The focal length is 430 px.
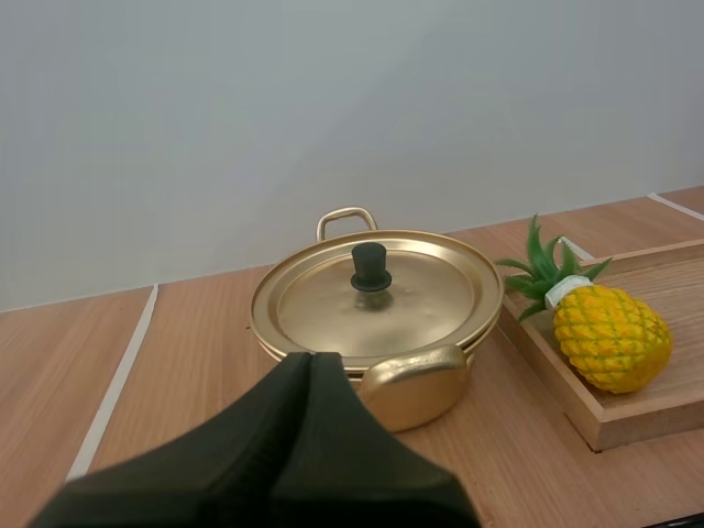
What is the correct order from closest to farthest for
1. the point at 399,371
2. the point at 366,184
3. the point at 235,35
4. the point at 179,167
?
1. the point at 399,371
2. the point at 235,35
3. the point at 179,167
4. the point at 366,184

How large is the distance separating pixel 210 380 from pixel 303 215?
0.210 m

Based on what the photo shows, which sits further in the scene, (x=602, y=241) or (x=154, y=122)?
(x=602, y=241)

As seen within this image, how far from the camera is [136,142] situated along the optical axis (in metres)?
0.413

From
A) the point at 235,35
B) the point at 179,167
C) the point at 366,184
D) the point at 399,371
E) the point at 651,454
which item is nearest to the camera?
the point at 399,371

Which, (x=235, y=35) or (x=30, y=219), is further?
(x=30, y=219)

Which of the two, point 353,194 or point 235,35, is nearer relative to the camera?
point 235,35

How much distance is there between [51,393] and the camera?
0.348 m

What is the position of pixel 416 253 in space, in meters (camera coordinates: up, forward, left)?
(0.007, 0.342, -0.045)

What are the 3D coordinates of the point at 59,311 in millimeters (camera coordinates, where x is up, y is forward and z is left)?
(-53, 459, 325)

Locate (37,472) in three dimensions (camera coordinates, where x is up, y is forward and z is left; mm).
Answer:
(-139, 281, 213)

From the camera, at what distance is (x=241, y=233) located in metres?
0.477

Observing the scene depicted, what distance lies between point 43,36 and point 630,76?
0.578m

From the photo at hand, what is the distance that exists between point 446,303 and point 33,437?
1.020 feet

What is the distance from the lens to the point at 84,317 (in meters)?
0.444

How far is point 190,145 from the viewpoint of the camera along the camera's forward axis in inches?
16.67

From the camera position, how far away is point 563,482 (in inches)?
9.22

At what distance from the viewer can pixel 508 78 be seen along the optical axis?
444 millimetres

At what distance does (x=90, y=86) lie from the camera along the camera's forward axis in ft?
1.259

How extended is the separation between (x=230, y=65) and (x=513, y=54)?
28.1 centimetres

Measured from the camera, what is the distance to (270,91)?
1.350 feet

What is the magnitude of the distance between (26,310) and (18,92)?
234 mm

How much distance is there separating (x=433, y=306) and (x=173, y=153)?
0.311 m
